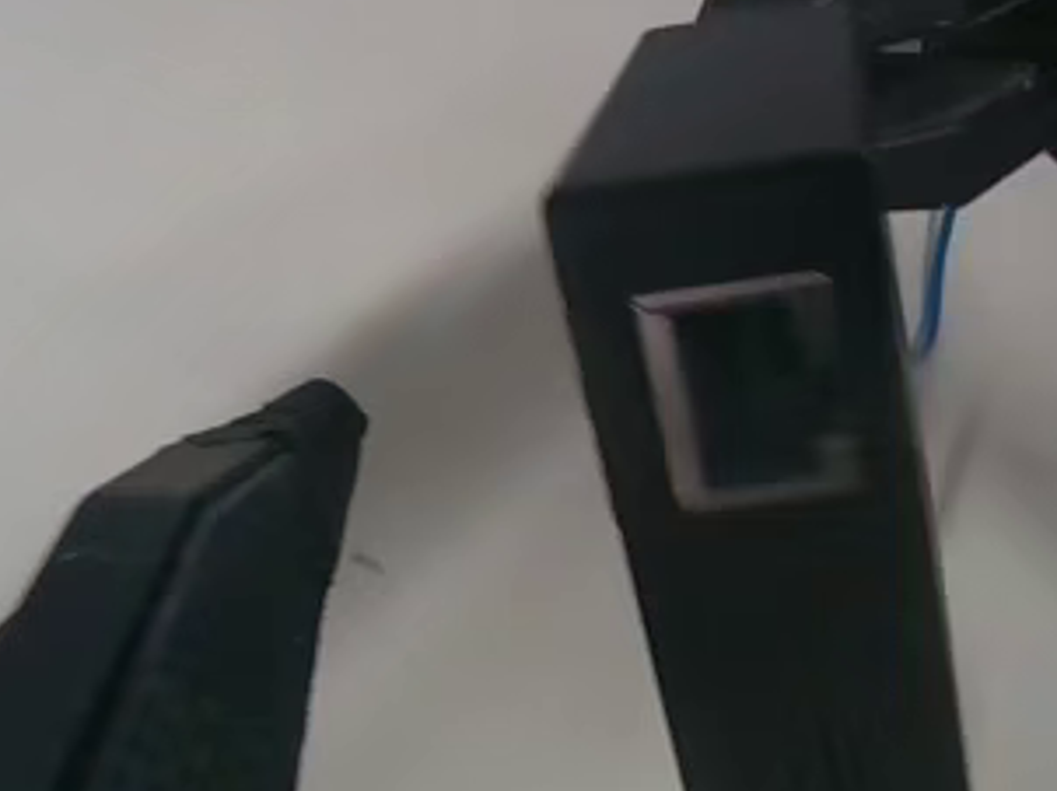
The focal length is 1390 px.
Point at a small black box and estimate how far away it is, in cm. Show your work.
Pixel: (715, 208)
Edges: (614, 501), (918, 456)
Size in the image = sqrt((918 - 614)^2 + (501 - 456)^2) = 307 px
Physical size ≈ 1.9 cm
Depth = focal length * physical size / size in the image = 1390 * 1.9 / 307 = 8.6 cm
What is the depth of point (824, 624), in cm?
8.7
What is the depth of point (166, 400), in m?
0.222
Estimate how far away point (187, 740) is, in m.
0.069
